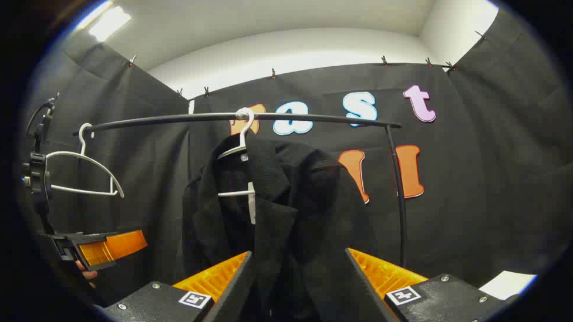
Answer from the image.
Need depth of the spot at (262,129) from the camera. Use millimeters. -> I'd say 1092 millimeters.
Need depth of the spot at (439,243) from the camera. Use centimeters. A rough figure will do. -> Somewhere near 60 centimeters.
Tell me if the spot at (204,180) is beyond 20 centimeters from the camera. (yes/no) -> yes
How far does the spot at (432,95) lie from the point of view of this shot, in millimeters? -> Estimated at 785 millimeters.
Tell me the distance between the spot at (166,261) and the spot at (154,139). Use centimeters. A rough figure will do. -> Close to 84 centimeters.
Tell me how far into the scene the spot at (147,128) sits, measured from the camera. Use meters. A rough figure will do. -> About 0.91 meters.
